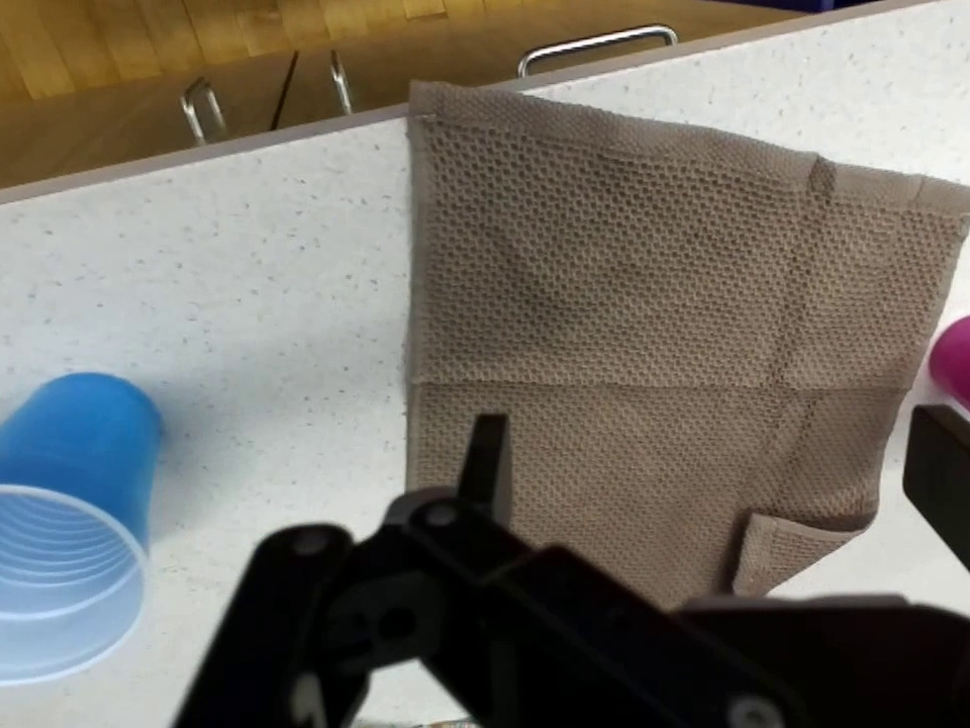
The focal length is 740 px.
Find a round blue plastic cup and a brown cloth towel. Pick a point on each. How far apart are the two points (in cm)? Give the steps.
Round blue plastic cup: at (31, 517), depth ≈ 31.9 cm
Brown cloth towel: at (682, 279), depth ≈ 41.8 cm
Offset across the image ≈ 31.7 cm
Depth offset = 41.8 - 31.9 = 9.9 cm
Straight-line distance = √(offset across the image² + depth offset²) = √(31.7² + 9.9²) = 33.2 cm
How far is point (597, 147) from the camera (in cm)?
36.6
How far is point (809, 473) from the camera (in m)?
0.522
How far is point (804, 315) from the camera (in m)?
0.452
